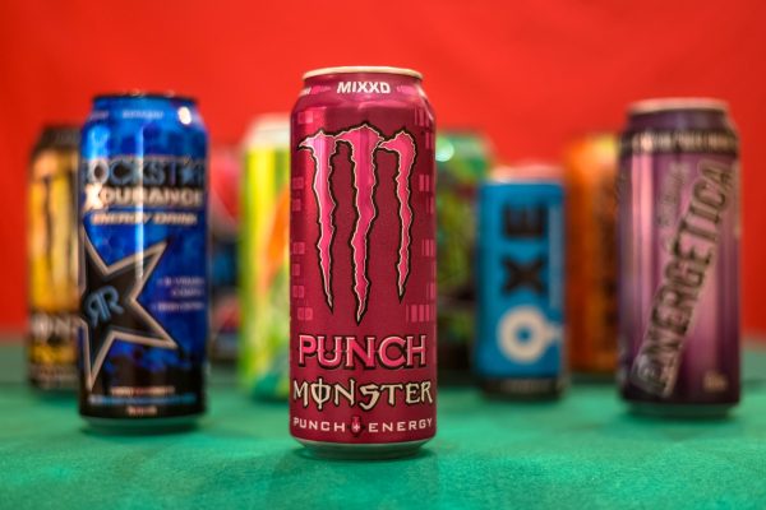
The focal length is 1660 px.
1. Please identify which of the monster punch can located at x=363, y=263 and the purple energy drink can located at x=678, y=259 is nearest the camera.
the monster punch can
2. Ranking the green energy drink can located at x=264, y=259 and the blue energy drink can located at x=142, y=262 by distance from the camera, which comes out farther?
the green energy drink can
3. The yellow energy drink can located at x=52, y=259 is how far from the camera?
979 mm
